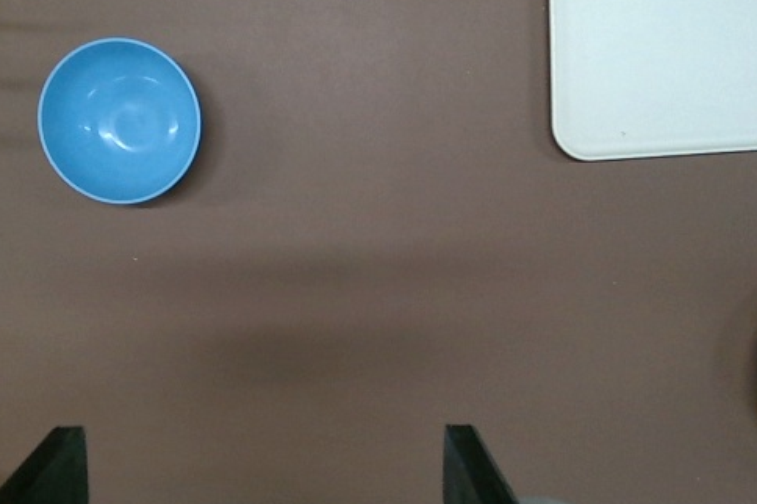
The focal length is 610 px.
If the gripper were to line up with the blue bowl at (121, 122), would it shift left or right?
Left
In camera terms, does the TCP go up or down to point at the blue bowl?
Up
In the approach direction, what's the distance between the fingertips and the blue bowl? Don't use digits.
Thirty-eight centimetres
